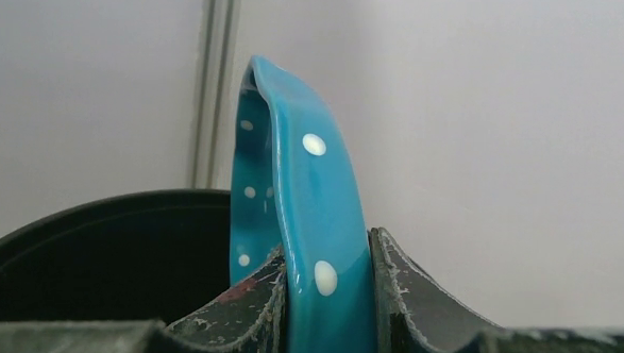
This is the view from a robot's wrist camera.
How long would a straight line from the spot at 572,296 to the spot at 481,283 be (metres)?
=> I'd say 0.086 m.
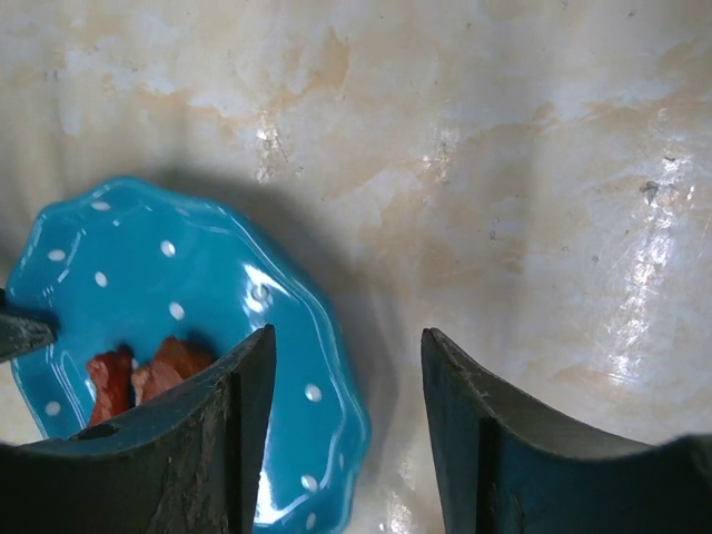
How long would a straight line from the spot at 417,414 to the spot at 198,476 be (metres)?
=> I'd say 0.139 m.
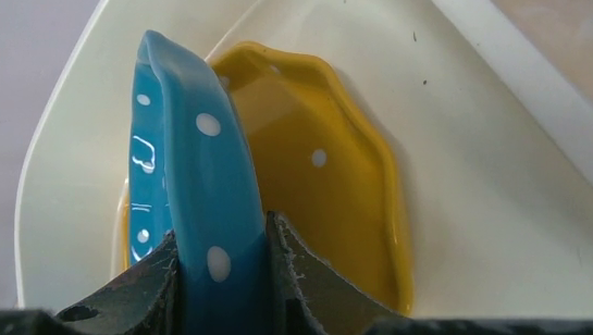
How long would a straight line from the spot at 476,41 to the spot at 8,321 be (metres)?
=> I'd say 0.095 m.
